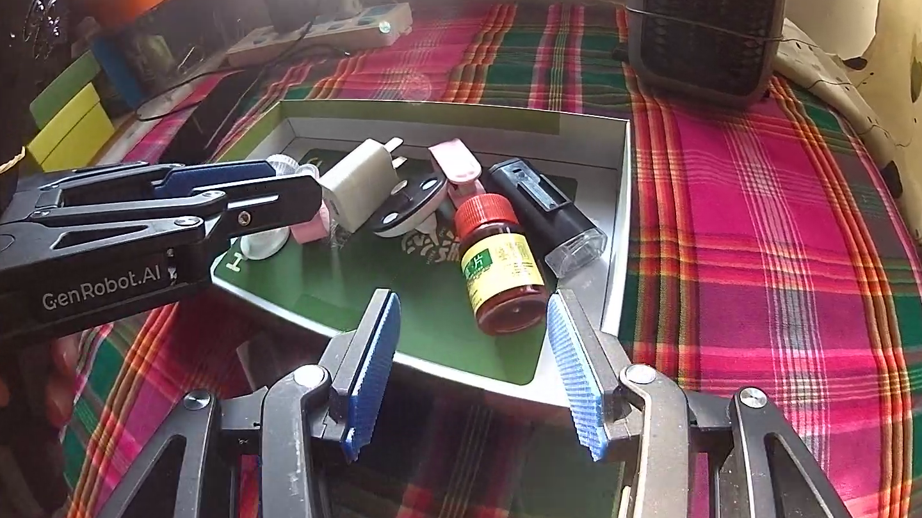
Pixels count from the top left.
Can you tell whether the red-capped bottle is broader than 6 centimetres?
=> no
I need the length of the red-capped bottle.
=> ~6.1 centimetres
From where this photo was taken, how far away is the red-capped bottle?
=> ~13.9 centimetres
